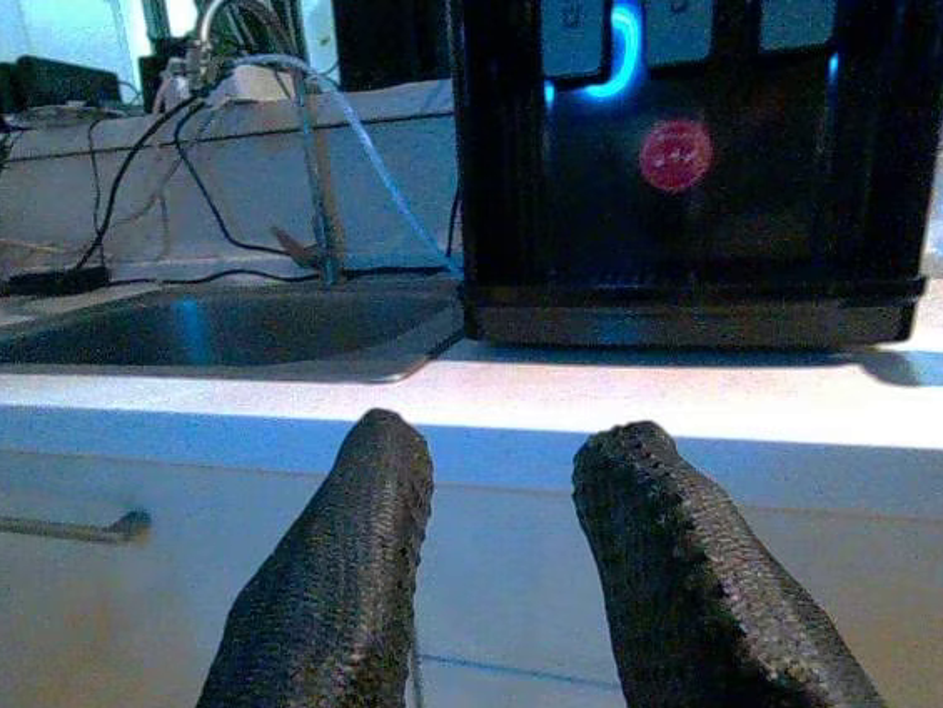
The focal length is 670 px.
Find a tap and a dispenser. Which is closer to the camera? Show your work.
Tap: pixel (306, 134), depth ≈ 80.2 cm
Dispenser: pixel (700, 169), depth ≈ 42.7 cm
Comparison: 42.7 < 80.2
Closer to the camera: dispenser
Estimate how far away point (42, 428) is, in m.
0.420
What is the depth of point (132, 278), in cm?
98.3
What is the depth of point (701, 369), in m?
0.386
